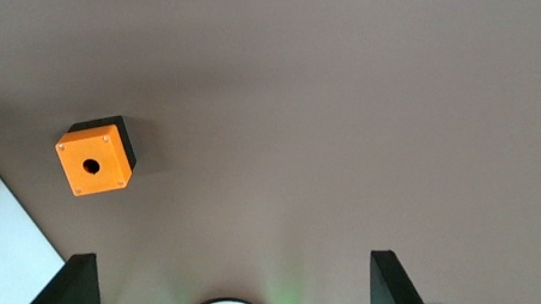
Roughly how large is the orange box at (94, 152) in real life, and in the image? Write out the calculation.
Real size ~ 9.7 cm
Endpoints: (85, 122), (107, 190)
Size in the image = sqrt((107 - 85)**2 + (190 - 122)**2) = 71 px
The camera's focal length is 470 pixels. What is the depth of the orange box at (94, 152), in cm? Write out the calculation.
Distance = focal length * real size / size in the image = 470 * 9.7 / 71 = 64.2 cm
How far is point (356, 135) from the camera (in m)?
0.657
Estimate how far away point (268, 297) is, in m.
0.760
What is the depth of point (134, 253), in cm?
72.3
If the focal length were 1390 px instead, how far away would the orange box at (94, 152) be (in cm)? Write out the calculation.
Distance = focal length * real size / size in the image = 1390 * 9.7 / 71 = 189.9 cm
